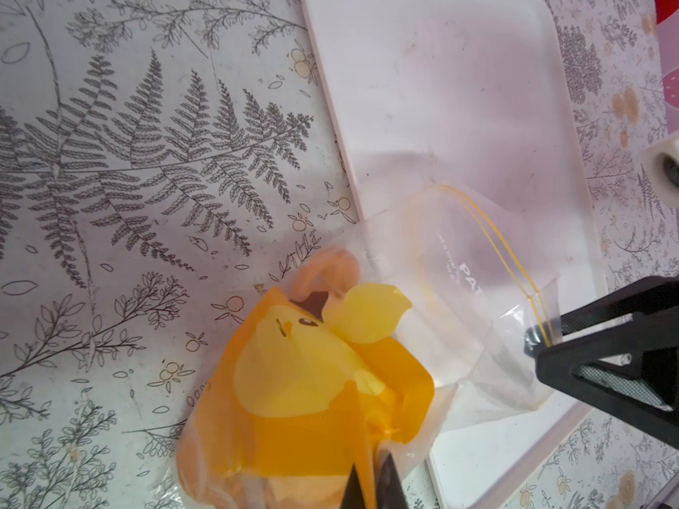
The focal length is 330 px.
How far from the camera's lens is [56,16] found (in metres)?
0.17

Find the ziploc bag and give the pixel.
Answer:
(376, 337)

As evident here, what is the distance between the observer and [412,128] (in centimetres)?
23.9

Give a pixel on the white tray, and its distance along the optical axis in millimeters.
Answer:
(437, 74), 255 millimeters

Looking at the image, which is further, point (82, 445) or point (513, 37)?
point (513, 37)

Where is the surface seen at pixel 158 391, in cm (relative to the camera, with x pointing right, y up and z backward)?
(-8.5, -6.2, -16.3)

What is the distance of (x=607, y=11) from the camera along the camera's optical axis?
15.42 inches

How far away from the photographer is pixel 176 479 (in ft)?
0.53

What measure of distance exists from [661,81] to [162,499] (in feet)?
2.39

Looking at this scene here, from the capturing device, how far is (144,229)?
169 millimetres

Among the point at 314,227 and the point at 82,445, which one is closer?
the point at 82,445

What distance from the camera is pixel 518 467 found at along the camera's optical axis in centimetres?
25.2

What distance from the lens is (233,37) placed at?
19.6 cm

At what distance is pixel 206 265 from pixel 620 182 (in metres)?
0.47

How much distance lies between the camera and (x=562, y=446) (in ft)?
0.94

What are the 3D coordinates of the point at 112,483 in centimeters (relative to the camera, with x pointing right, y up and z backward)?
(-10.1, -9.6, -15.3)

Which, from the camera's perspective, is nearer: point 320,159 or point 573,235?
point 320,159

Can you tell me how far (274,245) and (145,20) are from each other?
0.12 metres

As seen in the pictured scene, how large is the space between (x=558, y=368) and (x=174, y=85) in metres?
0.23
